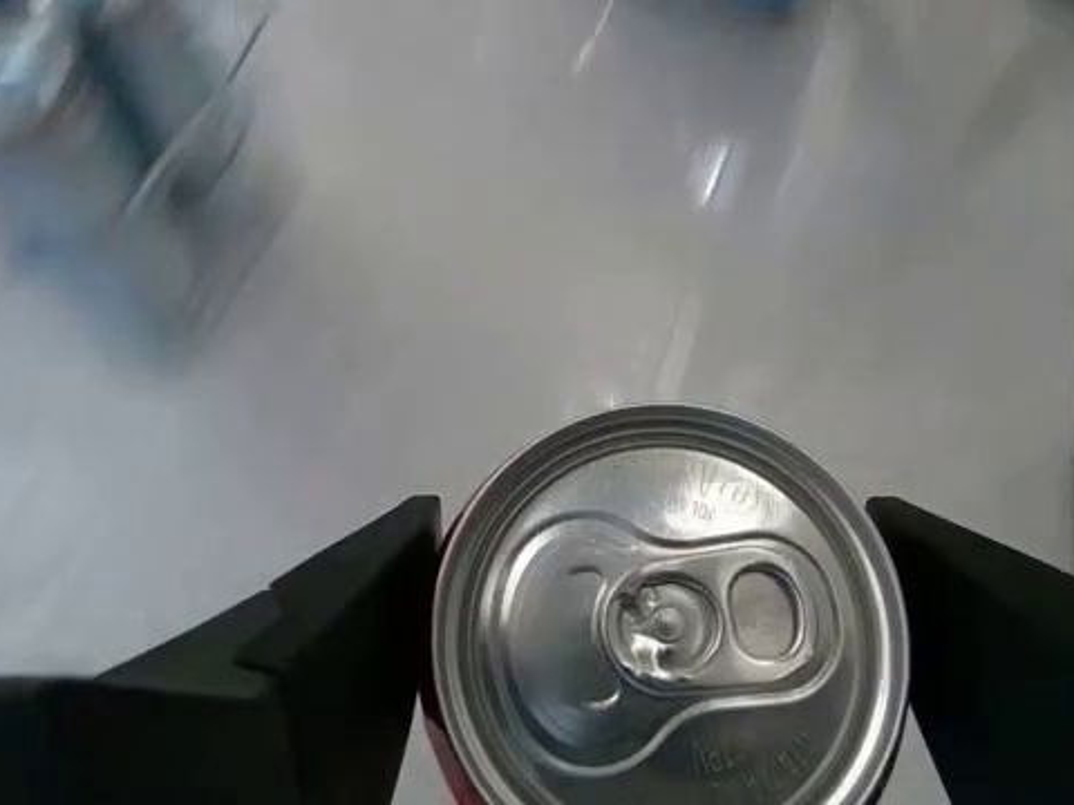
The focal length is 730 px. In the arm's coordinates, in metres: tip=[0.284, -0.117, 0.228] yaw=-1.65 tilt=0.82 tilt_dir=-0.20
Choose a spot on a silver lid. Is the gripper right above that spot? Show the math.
Silver lid: pixel (667, 609)
Where the gripper would land: (668, 534)
Offset right in the image ≈ -0.004 m
Offset up in the image ≈ -0.014 m
Image right, in the arm's axes = (cos(yaw), sin(yaw)) = (cos(-1.65), sin(-1.65)) = (-0.079, -0.997)
Image up, in the arm's axes = (-sin(yaw), cos(yaw)) = (0.997, -0.079)
Move = offset right × image right + offset up × image up = -0.004 × (-0.079, -0.997) + (-0.014) × (0.997, -0.079) = (-0.014, 0.005) m
Goal = tip + move = (0.284, -0.117) + (-0.014, 0.005) = (0.270, -0.112) m
Length of the move = √((-0.014)² + 0.005²) = 0.015 m
Lined up (within 0.02 m)? 0.015 < 0.02, so yes
